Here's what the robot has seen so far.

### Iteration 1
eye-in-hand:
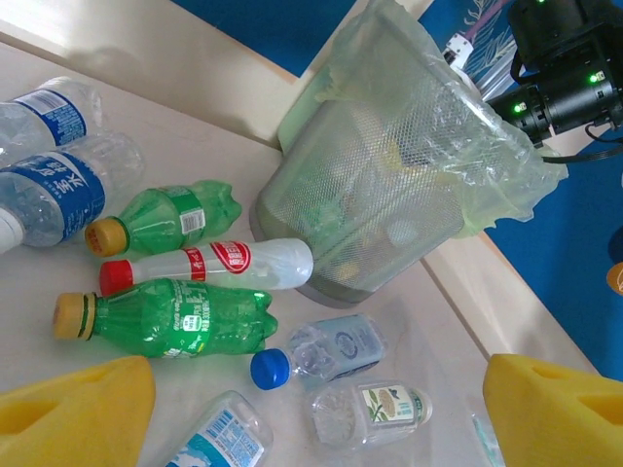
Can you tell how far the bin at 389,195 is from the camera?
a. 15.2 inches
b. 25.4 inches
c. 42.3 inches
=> a.

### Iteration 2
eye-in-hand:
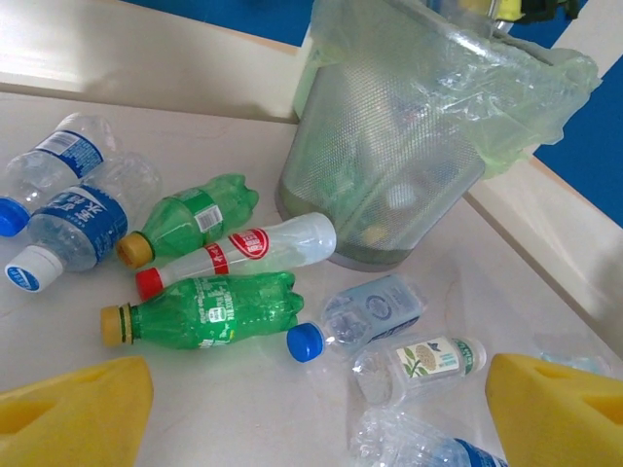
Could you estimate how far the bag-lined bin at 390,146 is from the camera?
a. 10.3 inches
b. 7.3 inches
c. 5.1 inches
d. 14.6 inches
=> d.
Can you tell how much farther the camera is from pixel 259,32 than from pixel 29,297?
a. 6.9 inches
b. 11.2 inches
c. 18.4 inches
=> b.
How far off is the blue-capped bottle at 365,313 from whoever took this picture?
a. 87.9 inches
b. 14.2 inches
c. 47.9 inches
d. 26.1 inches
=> b.
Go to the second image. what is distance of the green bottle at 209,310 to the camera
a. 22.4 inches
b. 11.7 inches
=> b.

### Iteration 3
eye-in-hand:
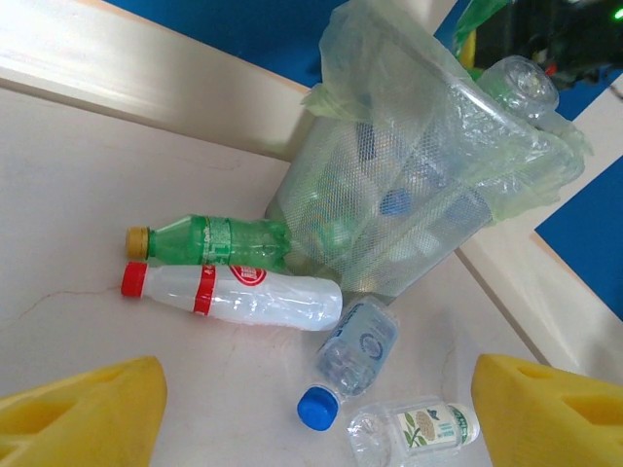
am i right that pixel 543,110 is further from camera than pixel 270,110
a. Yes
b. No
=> b.

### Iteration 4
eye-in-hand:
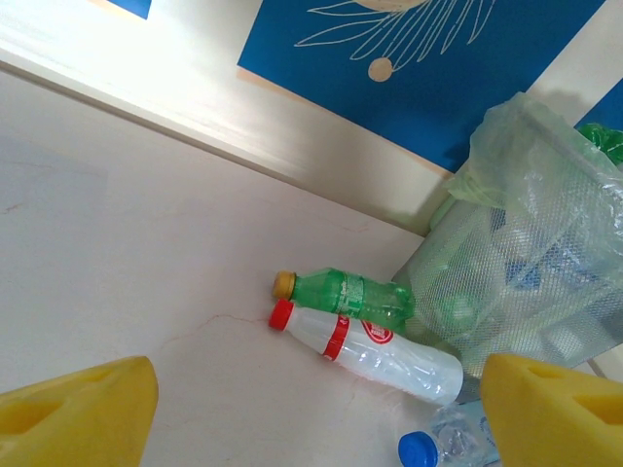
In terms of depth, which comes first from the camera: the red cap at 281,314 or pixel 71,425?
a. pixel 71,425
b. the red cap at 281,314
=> a.
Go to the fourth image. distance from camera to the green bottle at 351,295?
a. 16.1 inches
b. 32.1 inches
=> a.
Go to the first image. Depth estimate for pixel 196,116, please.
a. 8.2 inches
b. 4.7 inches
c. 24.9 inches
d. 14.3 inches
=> c.
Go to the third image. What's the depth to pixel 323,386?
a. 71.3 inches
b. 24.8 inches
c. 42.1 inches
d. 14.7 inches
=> d.
